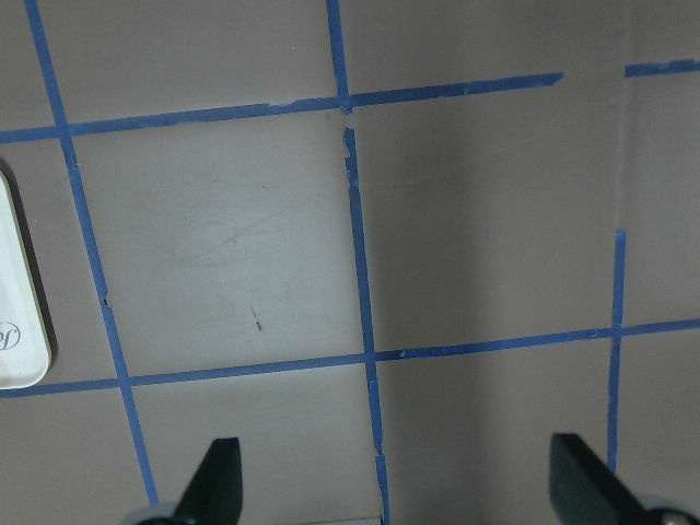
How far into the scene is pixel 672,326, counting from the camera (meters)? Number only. 0.495
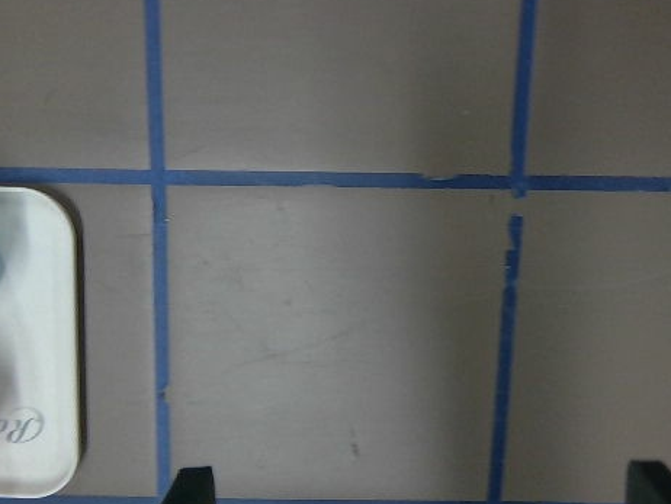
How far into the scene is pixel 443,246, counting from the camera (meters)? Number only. 0.476
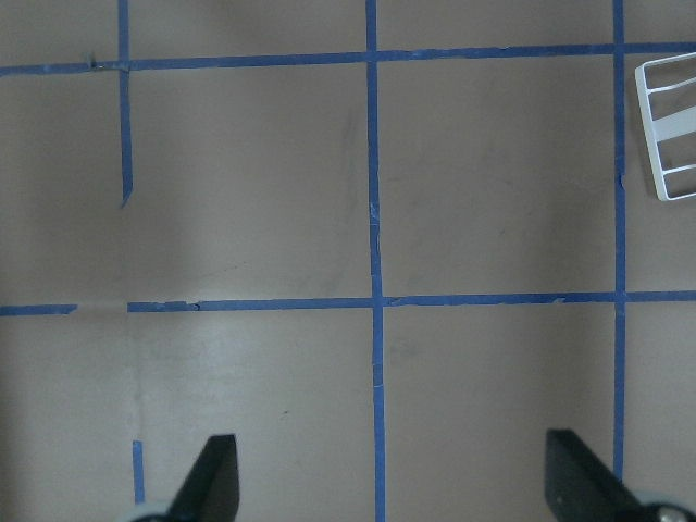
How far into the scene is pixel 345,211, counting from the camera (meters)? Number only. 0.498
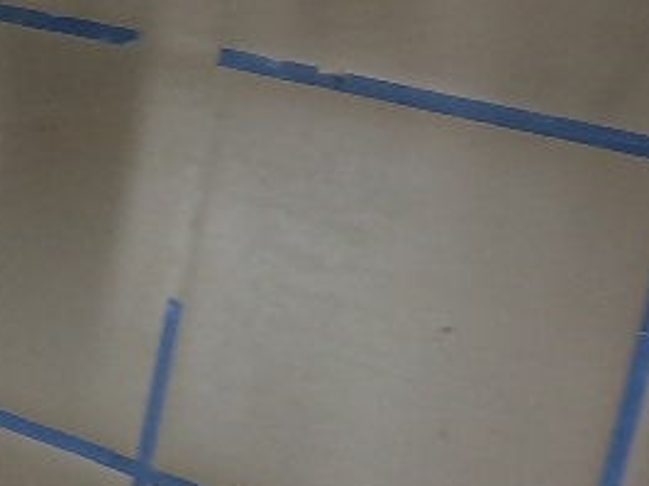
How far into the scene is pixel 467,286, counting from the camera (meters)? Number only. 0.565
